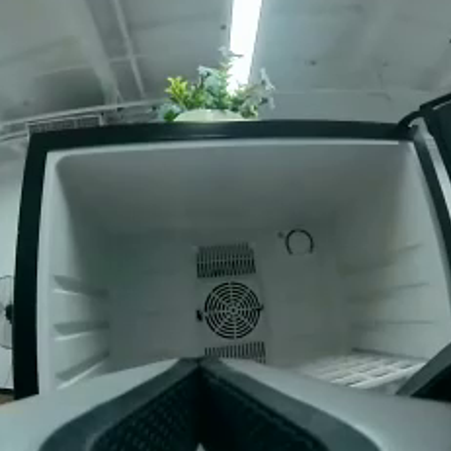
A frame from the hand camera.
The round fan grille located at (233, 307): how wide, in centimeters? 8.3 centimeters
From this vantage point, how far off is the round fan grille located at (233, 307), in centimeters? 41.5 centimeters
